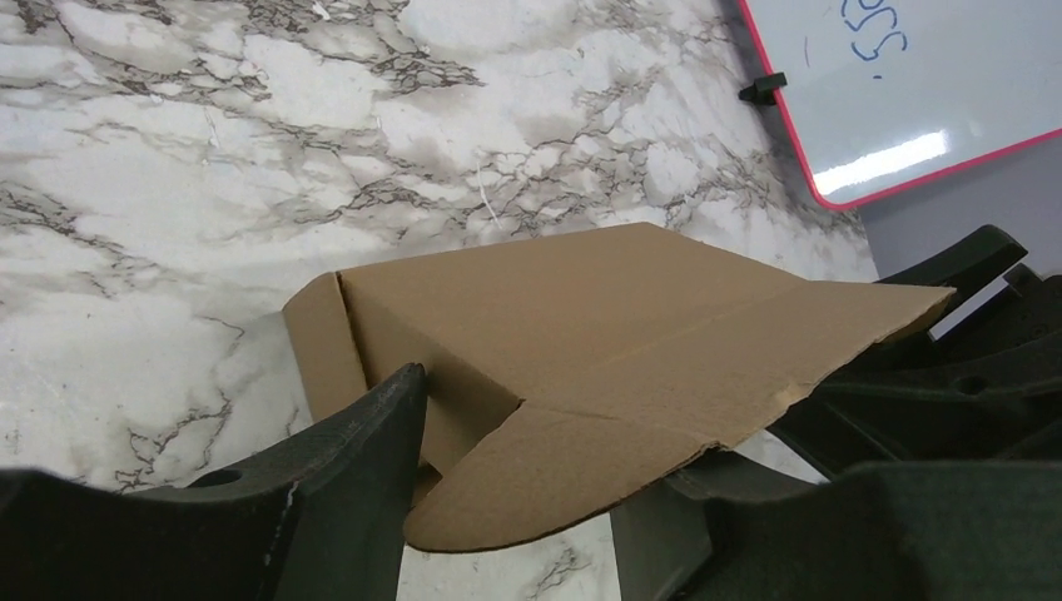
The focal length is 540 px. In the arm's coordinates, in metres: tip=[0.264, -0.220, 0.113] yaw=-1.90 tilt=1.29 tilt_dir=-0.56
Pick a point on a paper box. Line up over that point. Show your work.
Paper box: at (589, 313)
Where the gripper would land: (509, 375)
Gap right in the image ≈ 0.027 m
Gap up in the image ≈ 0.022 m
Image right, in the arm's axes = (cos(yaw), sin(yaw)) = (cos(-1.90), sin(-1.90)) = (-0.323, -0.946)
Image up, in the arm's axes = (-sin(yaw), cos(yaw)) = (0.946, -0.323)
Move = gap right * image right + gap up * image up = 0.027 * (-0.323, -0.946) + 0.022 * (0.946, -0.323) = (0.012, -0.033) m
New position = tip + move = (0.264, -0.220) + (0.012, -0.033) = (0.276, -0.253) m
Length of the move = sqrt(0.012^2 + (-0.033)^2) = 0.035 m
Already lined up (within 0.02 m)? 0.035 >= 0.02, so no
